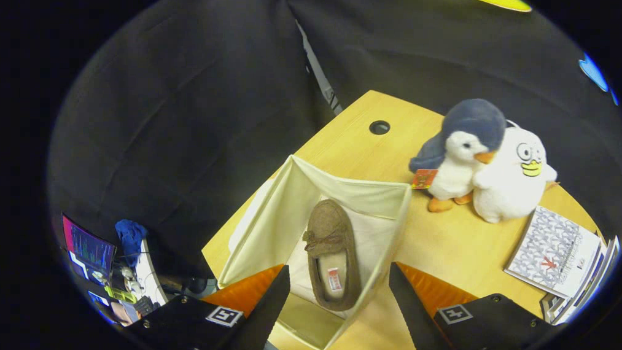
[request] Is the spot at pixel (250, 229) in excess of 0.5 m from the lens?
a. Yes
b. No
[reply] b.
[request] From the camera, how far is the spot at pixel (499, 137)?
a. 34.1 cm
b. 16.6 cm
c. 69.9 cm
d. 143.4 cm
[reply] b.
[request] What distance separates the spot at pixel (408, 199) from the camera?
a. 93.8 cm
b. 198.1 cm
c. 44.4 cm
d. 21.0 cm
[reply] d.
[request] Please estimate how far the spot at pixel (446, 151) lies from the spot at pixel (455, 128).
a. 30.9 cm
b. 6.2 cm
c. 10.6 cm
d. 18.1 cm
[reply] b.
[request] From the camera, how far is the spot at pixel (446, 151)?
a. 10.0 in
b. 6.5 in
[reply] a.
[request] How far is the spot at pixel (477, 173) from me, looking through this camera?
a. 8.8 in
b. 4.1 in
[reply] a.
